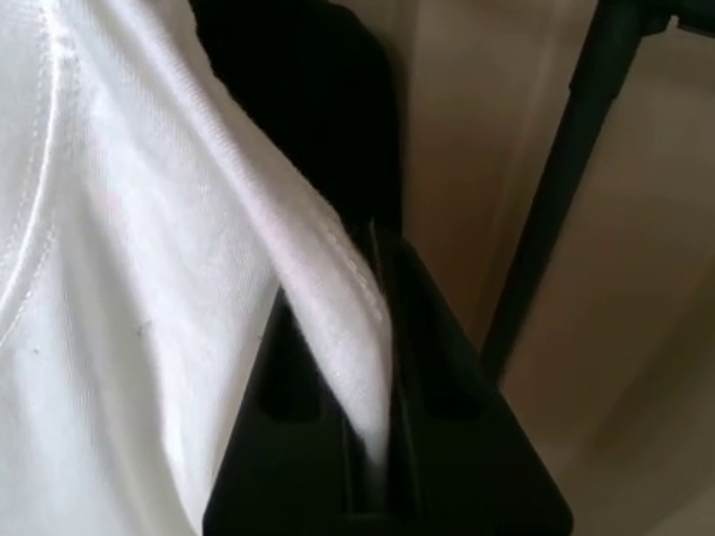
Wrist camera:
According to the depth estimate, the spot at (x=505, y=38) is 51 centimeters from the camera.
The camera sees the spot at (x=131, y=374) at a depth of 17 centimeters.
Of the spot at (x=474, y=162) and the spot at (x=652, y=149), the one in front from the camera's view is the spot at (x=652, y=149).
